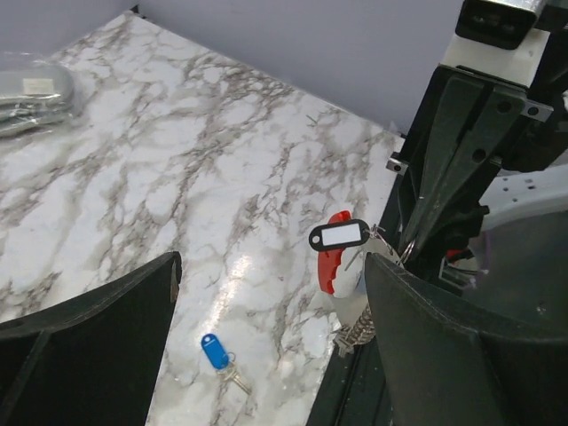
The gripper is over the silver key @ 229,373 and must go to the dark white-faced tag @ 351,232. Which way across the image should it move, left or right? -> Right.
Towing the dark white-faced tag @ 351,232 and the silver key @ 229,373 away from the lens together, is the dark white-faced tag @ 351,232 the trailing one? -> Yes.
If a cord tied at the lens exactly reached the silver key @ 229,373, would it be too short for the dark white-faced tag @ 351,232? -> No.
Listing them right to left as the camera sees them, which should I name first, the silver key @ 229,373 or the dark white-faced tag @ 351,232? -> The dark white-faced tag.
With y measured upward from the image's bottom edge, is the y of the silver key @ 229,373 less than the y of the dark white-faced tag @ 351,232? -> Yes.
